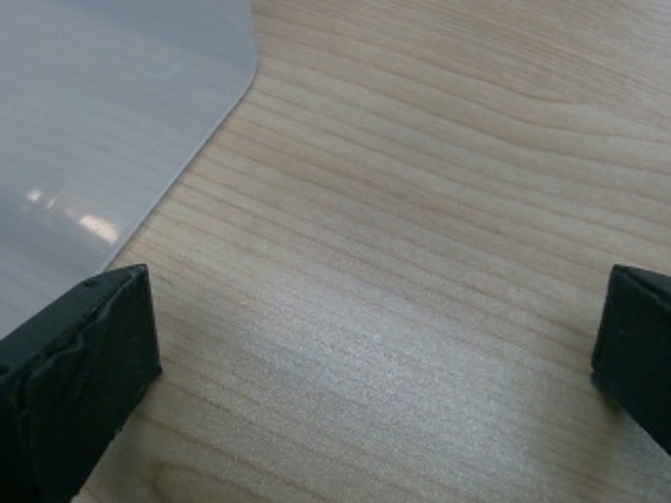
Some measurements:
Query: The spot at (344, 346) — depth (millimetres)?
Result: The camera is 102 mm from the spot at (344, 346).
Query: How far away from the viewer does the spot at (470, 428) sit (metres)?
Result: It's 0.094 m away.
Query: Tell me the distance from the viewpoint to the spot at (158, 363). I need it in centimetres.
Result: That's 9.8 cm.
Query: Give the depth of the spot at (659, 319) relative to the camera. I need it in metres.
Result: 0.071 m, roughly.
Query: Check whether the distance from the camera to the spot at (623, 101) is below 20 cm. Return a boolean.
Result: true
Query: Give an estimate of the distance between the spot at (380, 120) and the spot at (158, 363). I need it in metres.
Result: Estimated: 0.086 m.
